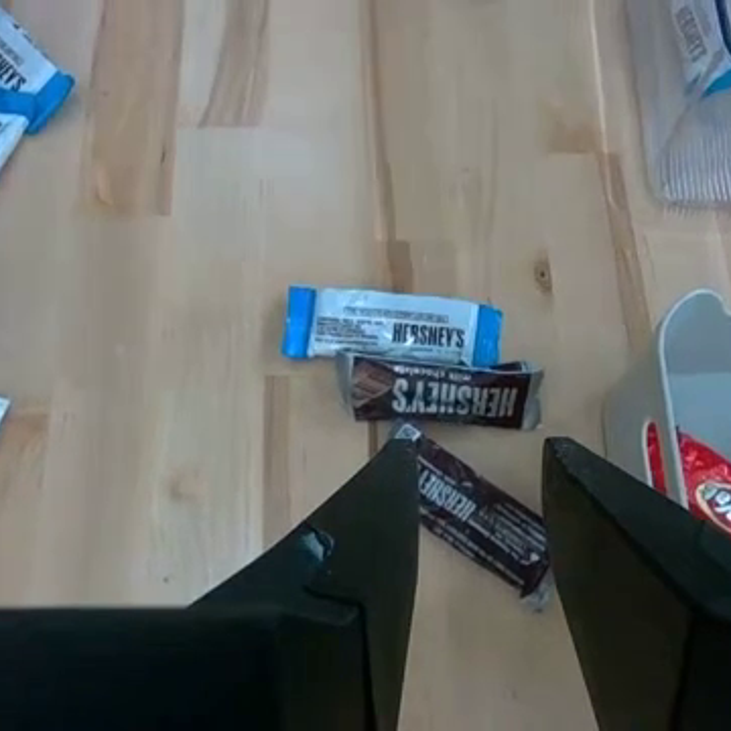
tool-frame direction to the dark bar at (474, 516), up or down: down
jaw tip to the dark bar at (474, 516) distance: 15.8 centimetres
